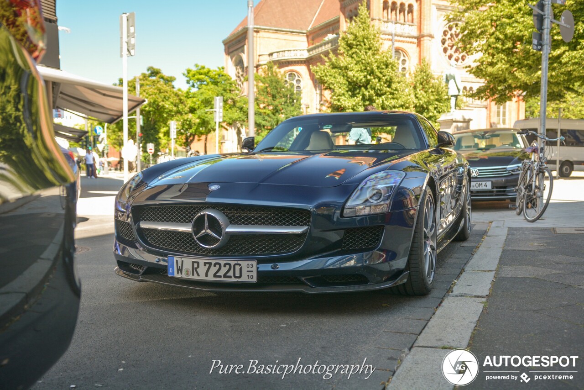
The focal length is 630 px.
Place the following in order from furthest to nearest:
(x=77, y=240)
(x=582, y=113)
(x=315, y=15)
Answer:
1. (x=315, y=15)
2. (x=582, y=113)
3. (x=77, y=240)

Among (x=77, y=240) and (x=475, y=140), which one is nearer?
(x=77, y=240)

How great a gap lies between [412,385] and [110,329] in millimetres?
1866

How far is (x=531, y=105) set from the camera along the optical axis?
75500mm

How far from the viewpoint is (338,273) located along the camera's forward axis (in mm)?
3785

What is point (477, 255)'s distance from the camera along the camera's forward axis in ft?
20.3

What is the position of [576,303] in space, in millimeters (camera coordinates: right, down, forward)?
(1889, 719, 4191)

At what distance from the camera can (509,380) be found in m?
2.80

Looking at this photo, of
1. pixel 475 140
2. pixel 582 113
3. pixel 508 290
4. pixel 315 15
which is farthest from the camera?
pixel 315 15

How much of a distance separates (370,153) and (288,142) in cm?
103

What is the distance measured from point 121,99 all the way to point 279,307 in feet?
48.6

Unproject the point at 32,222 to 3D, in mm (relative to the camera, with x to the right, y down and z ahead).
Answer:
(-757, 80, 1840)

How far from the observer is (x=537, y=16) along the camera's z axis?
14000 mm

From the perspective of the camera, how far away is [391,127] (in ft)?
19.0

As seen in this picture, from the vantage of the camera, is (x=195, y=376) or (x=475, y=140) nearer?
(x=195, y=376)

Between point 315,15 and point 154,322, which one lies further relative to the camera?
point 315,15

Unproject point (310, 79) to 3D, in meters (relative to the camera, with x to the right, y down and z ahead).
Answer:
(1.92, -12.30, 67.12)

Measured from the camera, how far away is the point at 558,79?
22.3m

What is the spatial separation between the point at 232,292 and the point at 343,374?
115 cm

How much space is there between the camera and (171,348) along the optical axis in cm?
332

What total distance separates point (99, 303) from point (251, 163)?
1454 millimetres

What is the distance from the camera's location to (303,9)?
260ft

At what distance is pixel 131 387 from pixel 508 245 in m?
5.17
